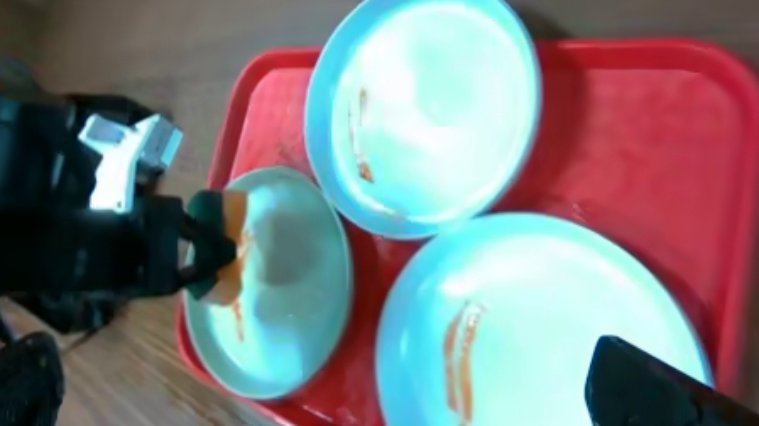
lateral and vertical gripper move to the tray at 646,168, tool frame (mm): right: 182, down: 63
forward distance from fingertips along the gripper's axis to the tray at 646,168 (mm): 210
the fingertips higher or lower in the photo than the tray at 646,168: lower
